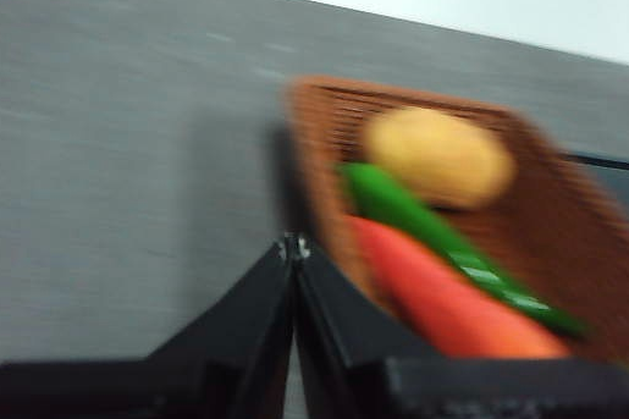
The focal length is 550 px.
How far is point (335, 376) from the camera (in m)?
0.080
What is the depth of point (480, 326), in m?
0.245
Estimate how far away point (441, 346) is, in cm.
25.5
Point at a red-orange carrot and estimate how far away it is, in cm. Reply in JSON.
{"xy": [450, 301], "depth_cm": 26.1}
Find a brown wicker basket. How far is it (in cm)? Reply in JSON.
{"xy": [578, 215], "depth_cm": 34.3}
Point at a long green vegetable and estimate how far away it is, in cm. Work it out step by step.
Location: (431, 232)
Opposite edges: (340, 168), (549, 329)
Size in pixels = √((549 - 340)² + (329 - 168)²) = 264 px
Actual size ≈ 14.5 cm
Depth = focal length × actual size / size in pixels = 550 × 14.5 / 264 = 30.2 cm
